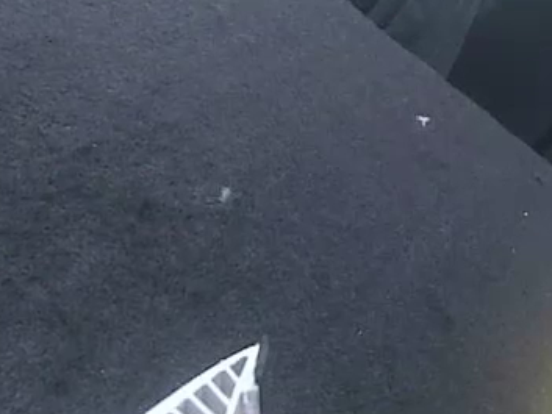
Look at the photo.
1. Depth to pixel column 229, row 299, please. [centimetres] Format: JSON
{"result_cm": 24.3}
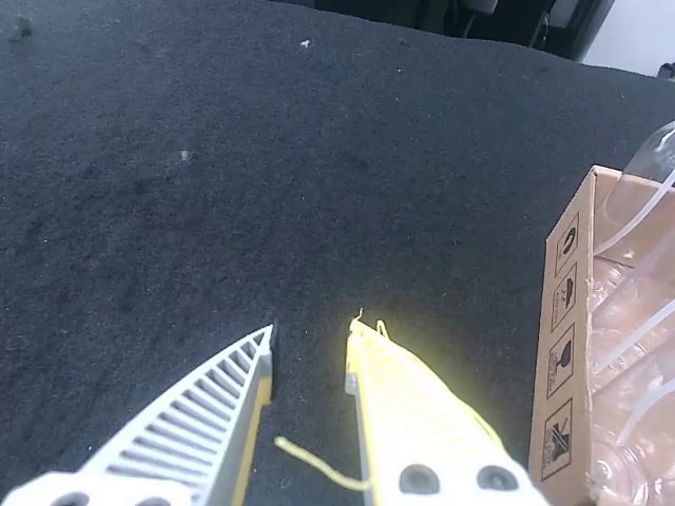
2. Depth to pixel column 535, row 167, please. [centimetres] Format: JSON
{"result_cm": 28.7}
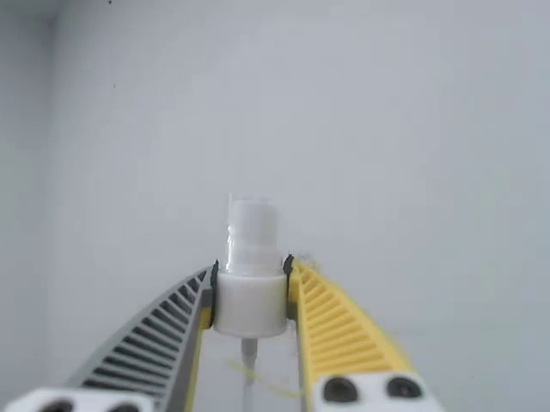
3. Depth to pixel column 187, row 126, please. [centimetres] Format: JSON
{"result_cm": 96.3}
